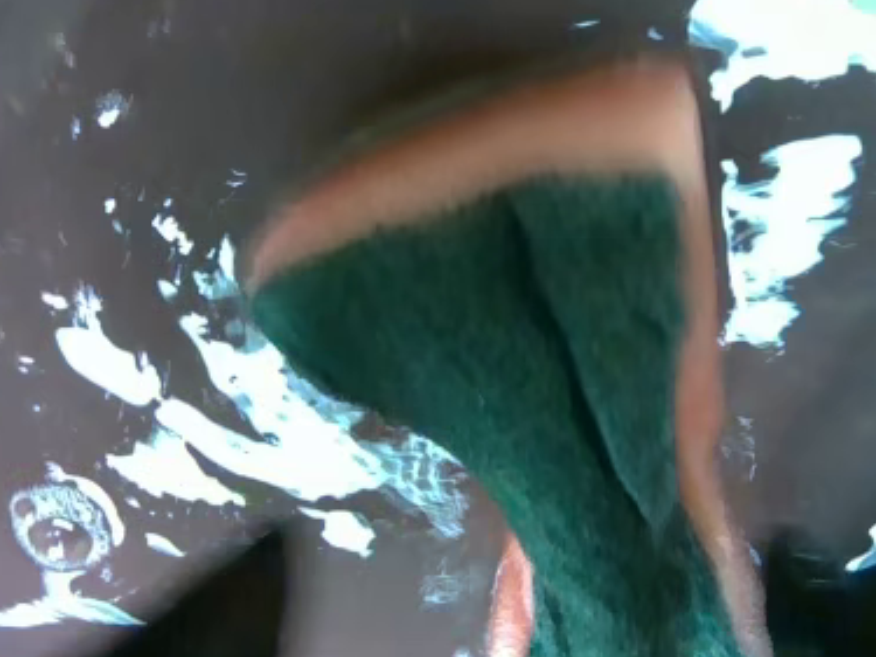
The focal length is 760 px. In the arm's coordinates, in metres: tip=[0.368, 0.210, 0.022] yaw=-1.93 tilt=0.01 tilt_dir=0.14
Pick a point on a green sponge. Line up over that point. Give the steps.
Green sponge: at (526, 403)
Where the gripper would land: (518, 556)
Gap right in the picture ≈ 0.001 m
Gap up in the picture ≈ 0.023 m
Picture right, in the arm's axes = (cos(yaw), sin(yaw)) = (cos(-1.93), sin(-1.93)) = (-0.352, -0.936)
Picture up, in the arm's axes = (-sin(yaw), cos(yaw)) = (0.936, -0.352)
Move = gap right * picture right + gap up * picture up = 0.001 * (-0.352, -0.936) + 0.023 * (0.936, -0.352) = (0.021, -0.009) m
New position = tip + move = (0.368, 0.210) + (0.021, -0.009) = (0.389, 0.201) m
Distance to move = sqrt(0.021^2 + (-0.009)^2) = 0.023 m
Lined up before the move (within 0.02 m)? 0.023 >= 0.02, so no
